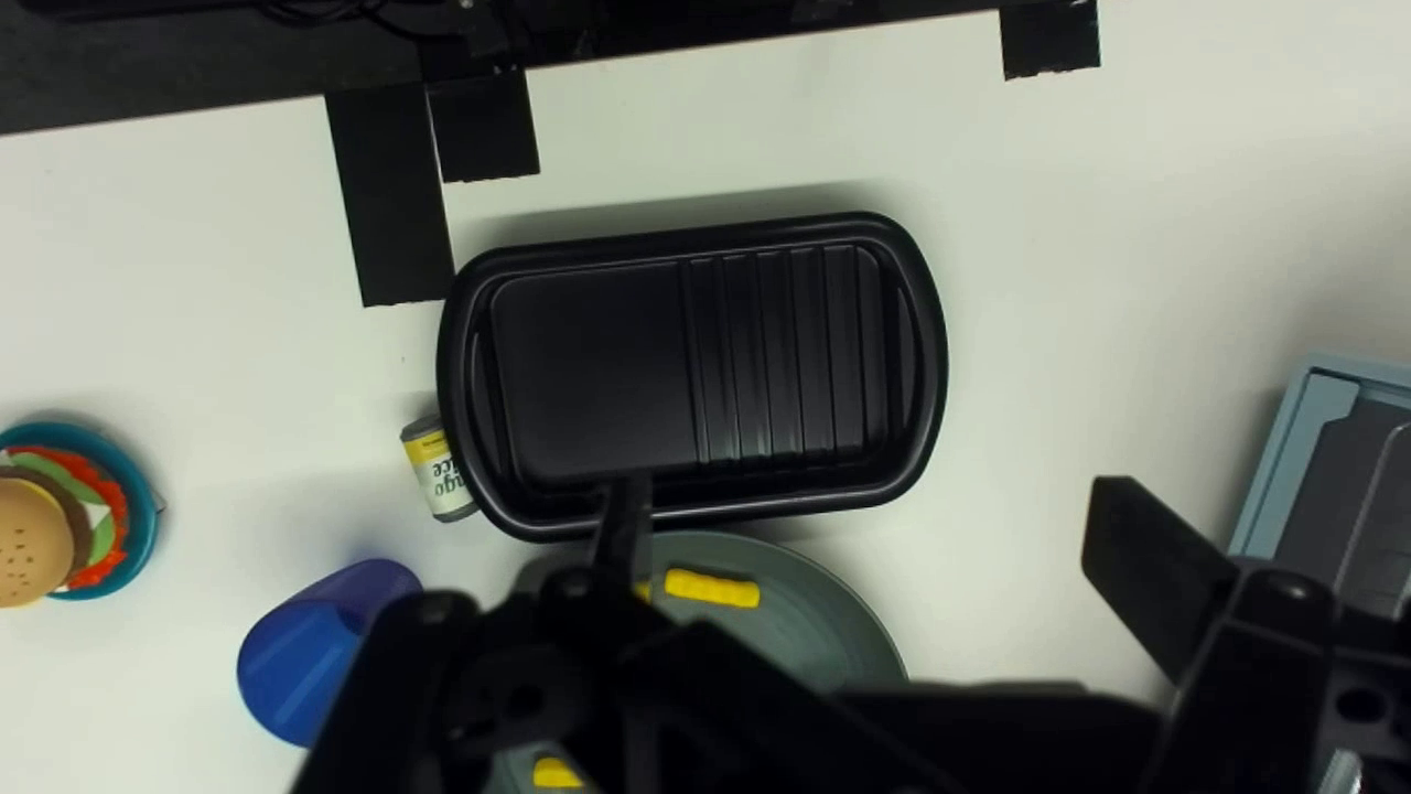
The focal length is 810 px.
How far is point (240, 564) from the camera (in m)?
0.459
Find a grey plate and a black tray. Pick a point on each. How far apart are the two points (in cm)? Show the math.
Grey plate: at (810, 630), depth ≈ 47.1 cm
Black tray: at (708, 356), depth ≈ 44.0 cm
Difference in the image plane ≈ 16.9 cm
Depth difference = 47.1 - 44.0 = 3.1 cm
Straight-line distance = √(difference in the image plane² + depth difference²) = √(16.9² + 3.1²) = 17.2 cm
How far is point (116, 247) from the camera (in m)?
0.423
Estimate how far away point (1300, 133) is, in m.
0.433
